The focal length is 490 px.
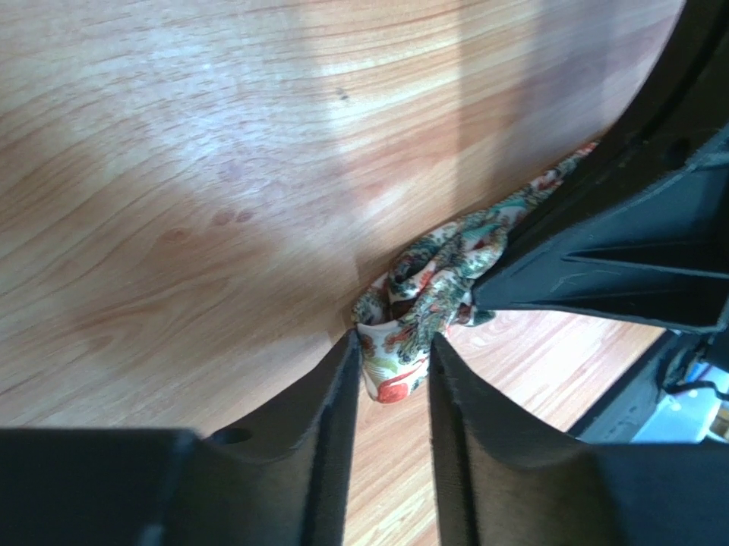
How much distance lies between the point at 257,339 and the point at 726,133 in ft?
0.421

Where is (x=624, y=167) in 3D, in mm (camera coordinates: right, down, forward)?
(75, -31, 137)

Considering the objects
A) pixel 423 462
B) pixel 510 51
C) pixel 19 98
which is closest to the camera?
pixel 19 98

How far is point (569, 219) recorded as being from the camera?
14.7cm

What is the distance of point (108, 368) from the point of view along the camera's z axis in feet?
0.378

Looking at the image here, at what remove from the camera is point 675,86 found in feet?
0.421

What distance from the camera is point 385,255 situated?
0.157 m

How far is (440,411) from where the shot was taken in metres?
0.103

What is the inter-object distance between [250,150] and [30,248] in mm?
47

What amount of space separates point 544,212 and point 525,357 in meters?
0.119

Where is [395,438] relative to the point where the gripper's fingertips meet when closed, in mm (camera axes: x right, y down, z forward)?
(4, 49, 58)

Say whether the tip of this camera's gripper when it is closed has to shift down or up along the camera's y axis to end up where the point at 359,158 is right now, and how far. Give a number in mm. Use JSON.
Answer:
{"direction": "up", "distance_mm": 51}

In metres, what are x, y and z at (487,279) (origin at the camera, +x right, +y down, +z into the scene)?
(0.042, 0.002, 0.166)

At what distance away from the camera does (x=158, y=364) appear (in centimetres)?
12.3

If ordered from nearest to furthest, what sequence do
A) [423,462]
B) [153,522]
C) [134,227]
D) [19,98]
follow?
[153,522]
[19,98]
[134,227]
[423,462]

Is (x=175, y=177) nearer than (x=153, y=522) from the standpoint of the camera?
No

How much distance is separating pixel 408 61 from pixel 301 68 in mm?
33

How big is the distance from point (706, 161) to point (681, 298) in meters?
0.058

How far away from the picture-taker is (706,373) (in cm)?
50.5

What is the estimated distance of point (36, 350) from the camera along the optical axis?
0.341 feet

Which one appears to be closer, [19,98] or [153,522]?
[153,522]

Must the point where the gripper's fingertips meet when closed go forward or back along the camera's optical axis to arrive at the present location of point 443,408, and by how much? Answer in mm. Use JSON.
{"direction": "back", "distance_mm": 52}

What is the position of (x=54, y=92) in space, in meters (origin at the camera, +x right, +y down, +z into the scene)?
(-0.053, -0.031, 0.088)

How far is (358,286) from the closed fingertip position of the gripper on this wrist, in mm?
20

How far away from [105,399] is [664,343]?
1.478ft

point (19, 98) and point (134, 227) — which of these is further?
point (134, 227)

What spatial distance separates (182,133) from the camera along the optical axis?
0.340ft
